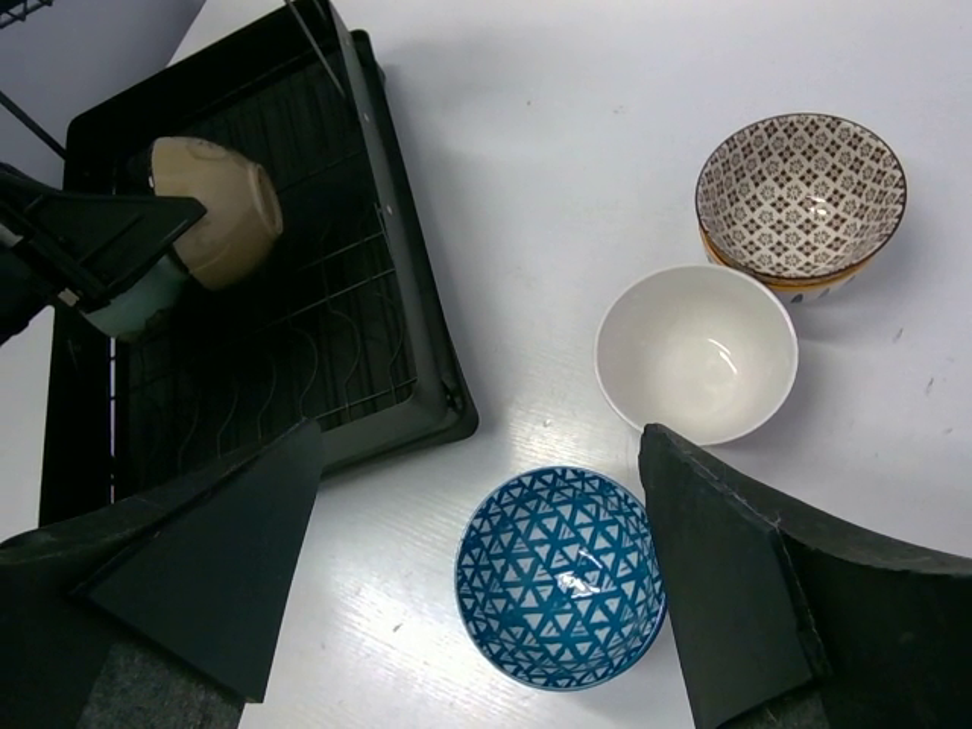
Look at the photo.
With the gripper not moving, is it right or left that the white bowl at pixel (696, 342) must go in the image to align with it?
left
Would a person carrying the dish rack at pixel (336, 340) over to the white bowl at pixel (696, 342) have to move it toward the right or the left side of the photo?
right
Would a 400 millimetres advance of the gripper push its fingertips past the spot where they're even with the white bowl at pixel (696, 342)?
yes
